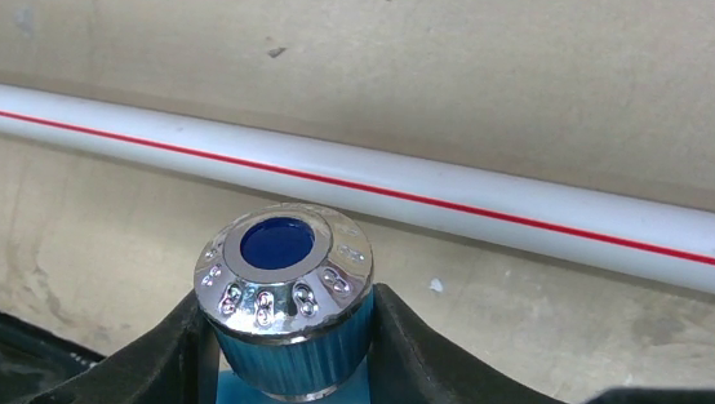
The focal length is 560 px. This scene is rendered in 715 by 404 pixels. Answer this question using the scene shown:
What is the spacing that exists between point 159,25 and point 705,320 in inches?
9.94

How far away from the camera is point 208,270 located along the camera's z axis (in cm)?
11.6

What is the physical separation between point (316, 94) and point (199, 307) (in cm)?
13.9

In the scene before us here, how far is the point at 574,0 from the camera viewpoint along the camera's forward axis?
0.203 metres

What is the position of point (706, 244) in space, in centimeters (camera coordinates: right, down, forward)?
(10.5, 1.3, 17.9)

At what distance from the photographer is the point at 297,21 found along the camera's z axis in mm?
236

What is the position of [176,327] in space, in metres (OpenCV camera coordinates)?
(-0.036, 0.024, 0.105)

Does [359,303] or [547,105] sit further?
[547,105]

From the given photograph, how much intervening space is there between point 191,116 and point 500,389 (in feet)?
0.705

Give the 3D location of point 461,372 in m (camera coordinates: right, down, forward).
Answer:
(0.016, 0.027, 0.089)

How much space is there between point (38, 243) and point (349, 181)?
21.1 centimetres

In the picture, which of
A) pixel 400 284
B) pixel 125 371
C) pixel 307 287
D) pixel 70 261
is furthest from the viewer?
pixel 70 261

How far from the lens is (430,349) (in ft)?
0.323

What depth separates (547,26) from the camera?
0.206 metres

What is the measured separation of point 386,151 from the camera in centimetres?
22.0

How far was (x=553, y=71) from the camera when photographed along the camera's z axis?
0.208 m

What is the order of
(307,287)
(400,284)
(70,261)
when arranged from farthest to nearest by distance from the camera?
(70,261) > (400,284) > (307,287)

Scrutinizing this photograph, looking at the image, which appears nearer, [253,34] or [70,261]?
[253,34]

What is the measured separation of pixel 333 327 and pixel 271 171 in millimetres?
123

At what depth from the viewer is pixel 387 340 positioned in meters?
0.103

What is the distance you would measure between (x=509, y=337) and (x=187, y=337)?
0.159m

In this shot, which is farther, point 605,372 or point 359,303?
point 605,372

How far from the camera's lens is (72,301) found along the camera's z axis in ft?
1.012
